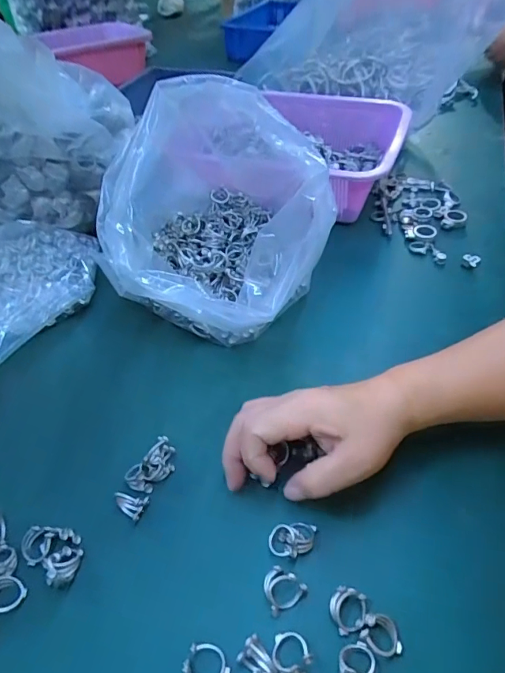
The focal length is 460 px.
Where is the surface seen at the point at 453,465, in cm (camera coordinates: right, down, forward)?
(14.4, 9.3, 32.8)

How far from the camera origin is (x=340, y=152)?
0.64 meters

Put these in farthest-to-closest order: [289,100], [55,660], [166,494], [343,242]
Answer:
[289,100]
[343,242]
[166,494]
[55,660]

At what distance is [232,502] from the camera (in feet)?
1.07

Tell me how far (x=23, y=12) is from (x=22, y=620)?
120.7 cm

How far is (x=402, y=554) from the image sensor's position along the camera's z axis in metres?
0.29

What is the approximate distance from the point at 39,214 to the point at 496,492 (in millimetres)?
505

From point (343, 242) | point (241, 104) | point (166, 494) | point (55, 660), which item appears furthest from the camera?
point (343, 242)

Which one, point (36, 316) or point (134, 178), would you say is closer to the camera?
point (134, 178)

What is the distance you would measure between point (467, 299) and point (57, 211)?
1.469 feet

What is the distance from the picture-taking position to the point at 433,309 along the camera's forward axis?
1.520ft

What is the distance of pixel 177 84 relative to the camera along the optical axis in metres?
0.37

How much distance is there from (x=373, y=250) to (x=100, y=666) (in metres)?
0.45

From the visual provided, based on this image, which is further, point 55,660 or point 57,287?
point 57,287

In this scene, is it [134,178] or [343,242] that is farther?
[343,242]

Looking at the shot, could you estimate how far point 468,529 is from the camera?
0.985ft

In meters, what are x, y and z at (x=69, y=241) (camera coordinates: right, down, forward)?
(-0.200, -0.104, 0.502)

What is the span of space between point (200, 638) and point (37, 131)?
0.45m

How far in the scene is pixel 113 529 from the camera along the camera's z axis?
31.6 centimetres

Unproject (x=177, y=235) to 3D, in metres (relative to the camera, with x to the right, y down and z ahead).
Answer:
(-0.079, -0.106, 0.483)

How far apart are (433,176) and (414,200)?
0.06 meters

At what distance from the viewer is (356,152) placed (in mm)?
627

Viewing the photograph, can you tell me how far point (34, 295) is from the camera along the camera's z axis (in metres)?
0.46
